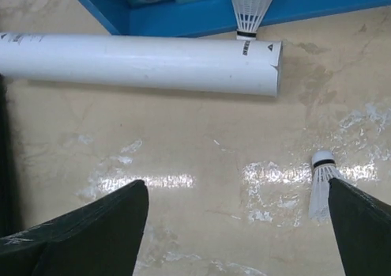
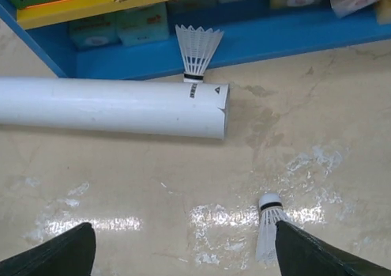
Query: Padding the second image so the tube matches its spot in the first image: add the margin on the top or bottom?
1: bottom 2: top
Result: 1
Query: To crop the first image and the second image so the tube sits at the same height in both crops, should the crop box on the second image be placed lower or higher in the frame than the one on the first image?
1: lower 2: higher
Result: 1
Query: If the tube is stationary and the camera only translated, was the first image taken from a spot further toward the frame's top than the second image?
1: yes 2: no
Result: 2
